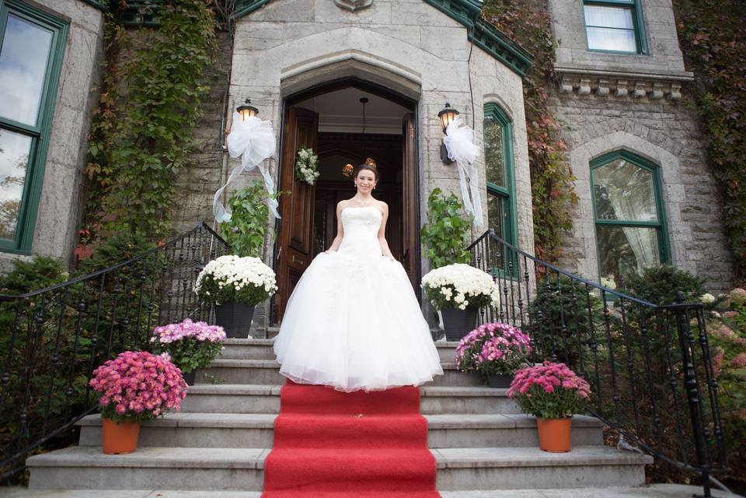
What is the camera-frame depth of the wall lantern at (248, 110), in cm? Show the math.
Edge pixels: (244, 100), (257, 115)
Real span across the view ~ 23.1 cm
Span in the image = sqrt((257 - 244)**2 + (115 - 100)**2) = 20 px
Focal length ~ 460 px
Distance = focal length * real span / span in the image = 460 * 23.1 / 20 = 531.3 cm
